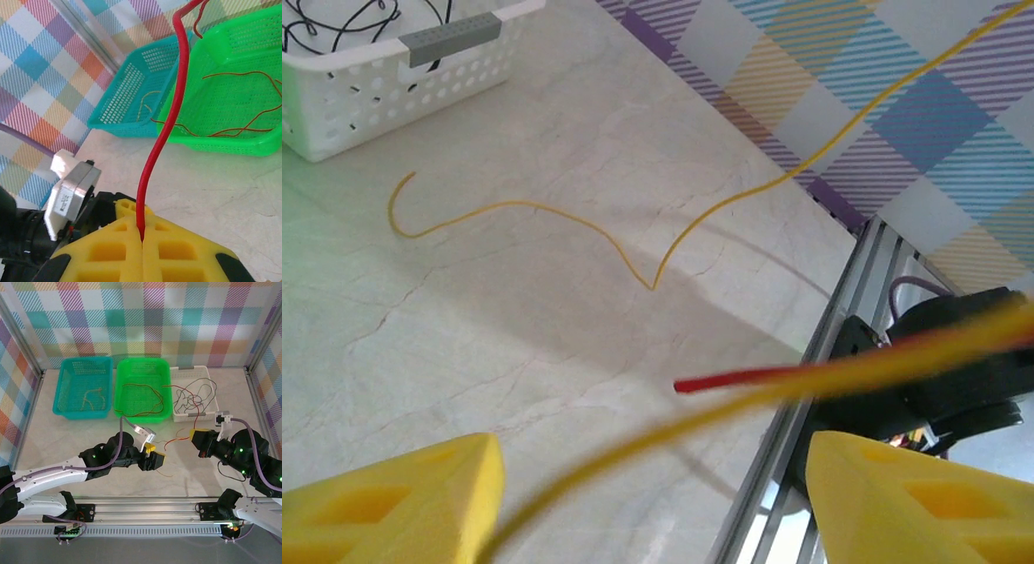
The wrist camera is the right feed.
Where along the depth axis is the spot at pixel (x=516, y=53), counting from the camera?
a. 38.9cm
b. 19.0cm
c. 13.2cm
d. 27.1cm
a
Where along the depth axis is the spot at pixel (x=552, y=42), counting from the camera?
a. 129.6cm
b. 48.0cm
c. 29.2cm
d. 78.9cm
b
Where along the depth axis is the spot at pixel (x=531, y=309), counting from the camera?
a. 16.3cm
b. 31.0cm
b
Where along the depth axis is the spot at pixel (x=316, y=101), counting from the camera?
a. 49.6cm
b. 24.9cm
b
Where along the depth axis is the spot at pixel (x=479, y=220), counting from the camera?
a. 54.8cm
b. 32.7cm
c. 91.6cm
b
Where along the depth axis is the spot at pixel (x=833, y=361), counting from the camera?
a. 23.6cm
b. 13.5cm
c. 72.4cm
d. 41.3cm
d
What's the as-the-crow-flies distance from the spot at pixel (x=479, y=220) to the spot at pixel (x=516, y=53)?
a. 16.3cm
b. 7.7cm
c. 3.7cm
a
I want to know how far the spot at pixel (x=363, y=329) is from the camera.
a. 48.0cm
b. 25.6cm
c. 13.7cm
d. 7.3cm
b
